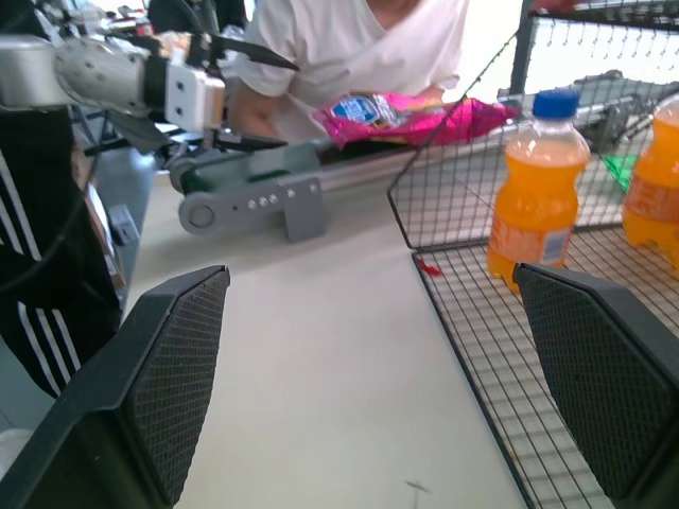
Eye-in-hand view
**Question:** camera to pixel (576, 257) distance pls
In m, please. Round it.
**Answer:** 0.38 metres

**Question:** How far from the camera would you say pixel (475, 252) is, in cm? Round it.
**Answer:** 41 centimetres

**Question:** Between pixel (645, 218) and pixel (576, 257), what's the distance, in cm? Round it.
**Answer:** 7 centimetres

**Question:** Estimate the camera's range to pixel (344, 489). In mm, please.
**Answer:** 233 millimetres

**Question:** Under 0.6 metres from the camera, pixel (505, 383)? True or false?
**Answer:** true

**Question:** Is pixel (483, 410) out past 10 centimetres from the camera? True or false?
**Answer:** true

